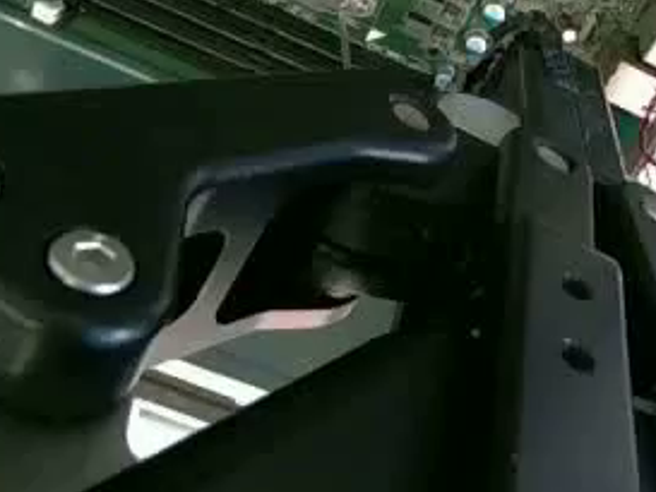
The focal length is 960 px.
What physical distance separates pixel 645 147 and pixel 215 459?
0.298 m

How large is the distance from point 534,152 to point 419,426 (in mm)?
53

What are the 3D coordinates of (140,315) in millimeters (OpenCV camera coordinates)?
(-14, 5, 78)

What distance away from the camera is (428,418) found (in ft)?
0.275

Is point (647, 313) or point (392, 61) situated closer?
point (647, 313)

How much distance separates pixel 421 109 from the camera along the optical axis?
0.117 meters

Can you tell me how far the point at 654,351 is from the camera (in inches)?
4.13

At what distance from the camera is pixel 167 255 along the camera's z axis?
83 mm

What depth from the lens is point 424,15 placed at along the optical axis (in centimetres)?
35.1

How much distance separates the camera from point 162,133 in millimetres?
96

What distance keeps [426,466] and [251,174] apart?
3.5cm

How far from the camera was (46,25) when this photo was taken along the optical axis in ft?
1.262

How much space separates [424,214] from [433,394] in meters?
0.031

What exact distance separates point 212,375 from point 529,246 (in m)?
0.190

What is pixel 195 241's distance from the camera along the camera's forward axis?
9.7 centimetres

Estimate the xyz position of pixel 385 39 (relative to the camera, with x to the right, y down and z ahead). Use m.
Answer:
(0.022, -0.081, 0.367)

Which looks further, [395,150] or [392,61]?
[392,61]

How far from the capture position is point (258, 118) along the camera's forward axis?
104mm

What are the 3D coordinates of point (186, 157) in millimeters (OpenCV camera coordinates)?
(-13, -9, 95)
